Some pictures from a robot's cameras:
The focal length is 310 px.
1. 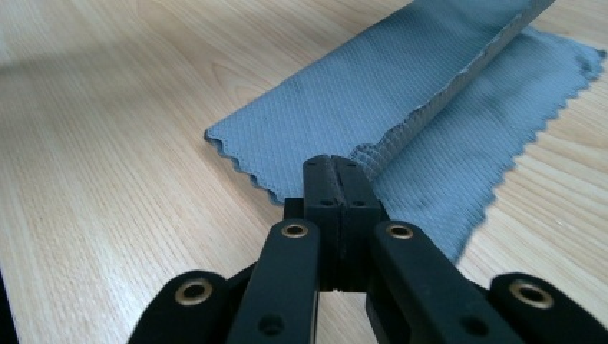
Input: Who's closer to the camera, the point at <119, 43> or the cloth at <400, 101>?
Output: The cloth at <400, 101>, by the look of it.
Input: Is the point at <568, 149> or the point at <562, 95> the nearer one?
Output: The point at <568, 149> is nearer the lens.
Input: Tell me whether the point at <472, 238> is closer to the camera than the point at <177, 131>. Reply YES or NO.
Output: YES
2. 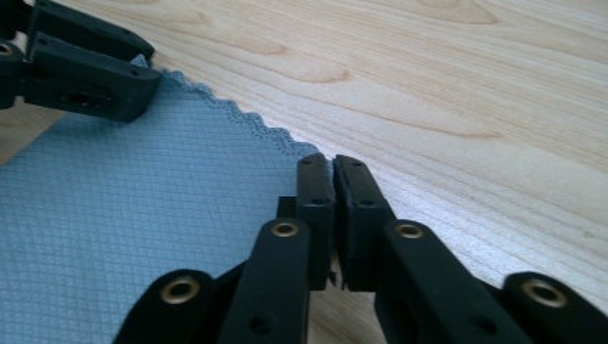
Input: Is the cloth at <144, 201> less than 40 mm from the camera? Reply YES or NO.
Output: NO
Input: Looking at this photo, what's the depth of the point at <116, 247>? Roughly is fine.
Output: 97 mm or so.
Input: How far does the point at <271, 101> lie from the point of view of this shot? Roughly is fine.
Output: It's 134 mm away.
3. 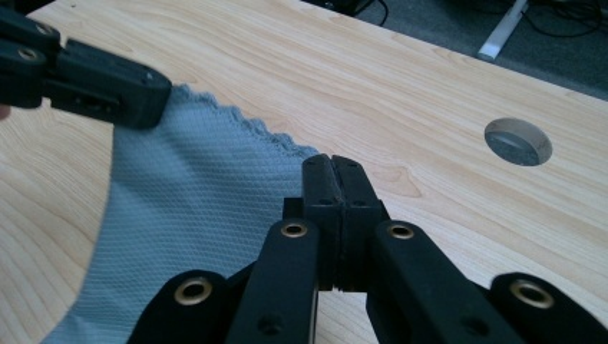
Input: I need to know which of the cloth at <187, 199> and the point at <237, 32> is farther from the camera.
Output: The point at <237, 32>, I'd say.
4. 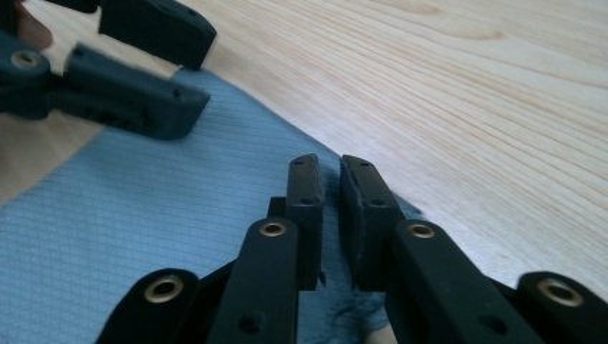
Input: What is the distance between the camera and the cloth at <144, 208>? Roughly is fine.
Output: 113 mm or so.
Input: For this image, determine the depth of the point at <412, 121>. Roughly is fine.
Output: Maybe 129 mm.
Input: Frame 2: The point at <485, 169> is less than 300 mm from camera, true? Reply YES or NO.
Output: YES
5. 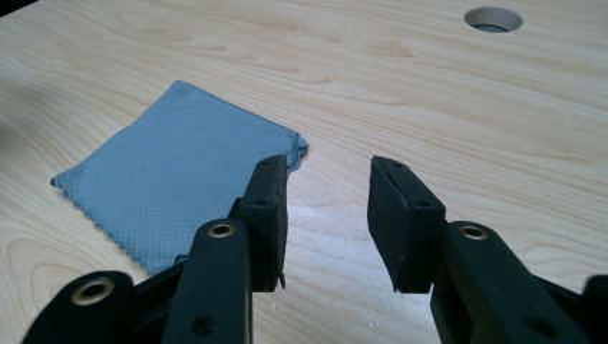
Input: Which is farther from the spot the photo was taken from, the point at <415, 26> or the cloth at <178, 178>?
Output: The point at <415, 26> is more distant.
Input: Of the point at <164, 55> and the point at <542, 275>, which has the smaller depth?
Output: The closer one is the point at <542, 275>.
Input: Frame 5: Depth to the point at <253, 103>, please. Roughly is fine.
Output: It's roughly 249 mm from the lens.
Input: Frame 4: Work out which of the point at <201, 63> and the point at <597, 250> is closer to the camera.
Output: The point at <597, 250> is the nearer one.
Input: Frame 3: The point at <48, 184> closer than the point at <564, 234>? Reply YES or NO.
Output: NO
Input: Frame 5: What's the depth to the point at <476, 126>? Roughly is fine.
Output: Estimated at 211 mm.
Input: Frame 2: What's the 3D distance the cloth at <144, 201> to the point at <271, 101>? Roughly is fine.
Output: Best guess: 64 mm.
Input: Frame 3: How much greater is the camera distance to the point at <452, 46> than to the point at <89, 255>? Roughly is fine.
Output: The gap is 1118 mm.
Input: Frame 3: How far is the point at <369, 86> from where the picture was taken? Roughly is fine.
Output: Around 289 mm.
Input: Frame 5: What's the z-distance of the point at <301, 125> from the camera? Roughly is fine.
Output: Roughly 228 mm.
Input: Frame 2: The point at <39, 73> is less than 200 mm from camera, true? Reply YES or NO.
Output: YES
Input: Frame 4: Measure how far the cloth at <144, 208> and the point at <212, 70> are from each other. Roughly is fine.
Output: Approximately 80 mm.
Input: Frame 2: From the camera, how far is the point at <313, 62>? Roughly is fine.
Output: Somewhere near 142 mm.
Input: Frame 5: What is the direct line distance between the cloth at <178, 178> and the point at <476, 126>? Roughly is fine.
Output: About 203 mm.
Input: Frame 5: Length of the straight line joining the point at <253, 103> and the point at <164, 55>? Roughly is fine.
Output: About 132 mm apart.
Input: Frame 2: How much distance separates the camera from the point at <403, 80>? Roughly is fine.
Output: Estimated at 134 mm.
